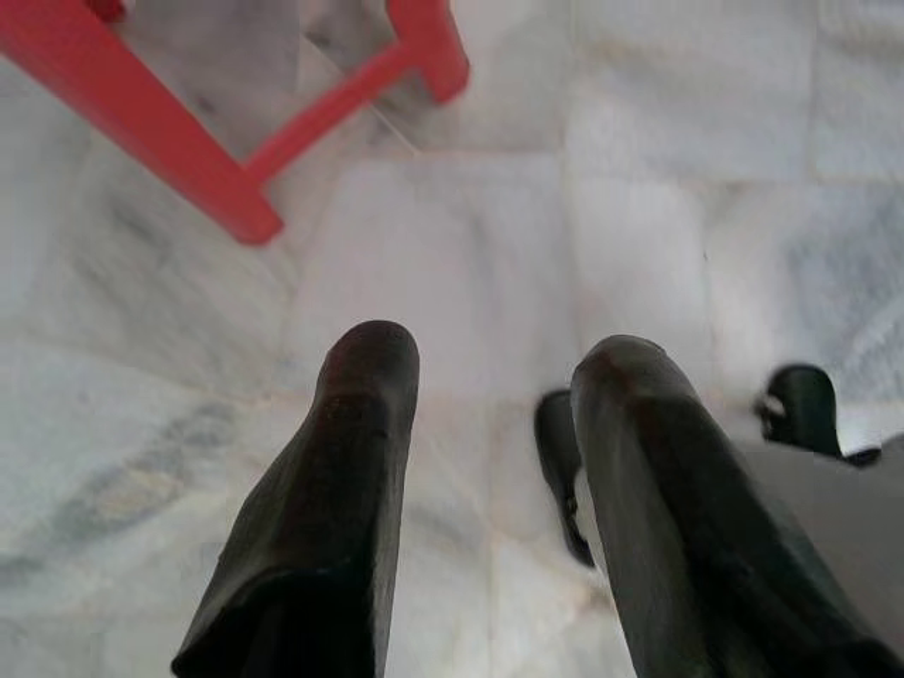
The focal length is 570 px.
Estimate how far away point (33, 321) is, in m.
0.72
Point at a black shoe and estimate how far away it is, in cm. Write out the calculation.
Pixel: (554, 427)
Edge pixels: (548, 394), (579, 561)
Apparent size = √((579 - 548)² + (561 - 394)²) = 170 px
True size ≈ 19.4 cm
Depth = focal length · true size / apparent size = 570 · 19.4 / 170 = 65.0 cm
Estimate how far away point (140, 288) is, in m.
0.71
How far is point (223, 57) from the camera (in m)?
0.73
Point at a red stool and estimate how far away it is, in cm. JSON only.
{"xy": [61, 41], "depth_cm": 35.7}
